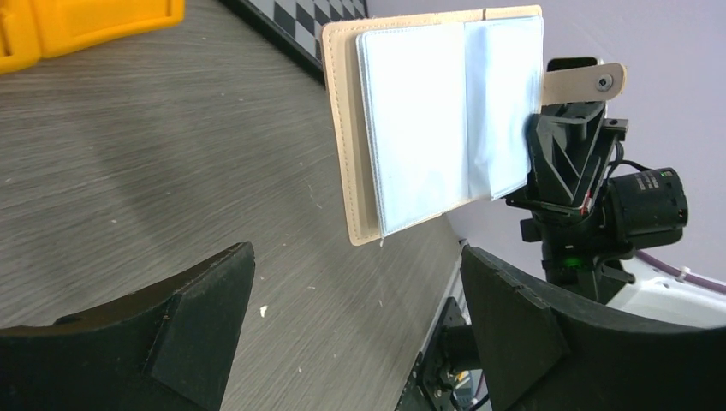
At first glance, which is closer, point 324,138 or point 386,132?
point 386,132

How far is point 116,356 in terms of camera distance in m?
0.066

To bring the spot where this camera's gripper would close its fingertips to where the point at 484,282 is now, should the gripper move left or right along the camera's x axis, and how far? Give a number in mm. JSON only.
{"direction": "right", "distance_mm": 43}

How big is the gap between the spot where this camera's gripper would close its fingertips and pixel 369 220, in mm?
33

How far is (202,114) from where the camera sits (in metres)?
0.319

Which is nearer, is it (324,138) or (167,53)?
(167,53)

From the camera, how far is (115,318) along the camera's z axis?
7.4 centimetres

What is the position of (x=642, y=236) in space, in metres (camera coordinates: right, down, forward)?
(0.253, 0.027, 0.331)

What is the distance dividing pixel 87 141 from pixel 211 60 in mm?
153

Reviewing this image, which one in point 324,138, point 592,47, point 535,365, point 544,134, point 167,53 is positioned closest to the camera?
point 535,365

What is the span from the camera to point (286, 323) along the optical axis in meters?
0.324

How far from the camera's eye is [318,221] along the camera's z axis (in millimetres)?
407

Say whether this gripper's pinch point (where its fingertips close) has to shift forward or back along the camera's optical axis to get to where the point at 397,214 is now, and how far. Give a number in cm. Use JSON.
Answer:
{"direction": "forward", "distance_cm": 3.2}

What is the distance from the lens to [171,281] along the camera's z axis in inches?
4.05

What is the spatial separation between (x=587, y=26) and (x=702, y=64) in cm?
17.2

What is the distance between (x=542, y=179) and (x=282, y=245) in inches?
9.02

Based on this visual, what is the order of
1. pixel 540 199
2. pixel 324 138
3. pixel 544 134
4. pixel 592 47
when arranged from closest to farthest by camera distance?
pixel 544 134
pixel 540 199
pixel 324 138
pixel 592 47

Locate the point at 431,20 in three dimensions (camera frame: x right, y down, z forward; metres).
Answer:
(0.031, -0.084, 0.167)

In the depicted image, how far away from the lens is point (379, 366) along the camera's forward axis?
41.4 cm

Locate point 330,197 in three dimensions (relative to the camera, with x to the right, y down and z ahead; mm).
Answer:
(-39, -11, 438)

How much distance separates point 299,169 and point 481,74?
255 mm

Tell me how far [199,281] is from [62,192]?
0.176 metres

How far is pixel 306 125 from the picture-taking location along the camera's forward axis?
1.465 feet

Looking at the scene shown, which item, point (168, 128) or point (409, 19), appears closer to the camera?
point (409, 19)

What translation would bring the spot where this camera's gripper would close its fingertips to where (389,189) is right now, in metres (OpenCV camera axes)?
(0.016, -0.026, 0.026)

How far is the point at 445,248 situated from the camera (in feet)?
2.298
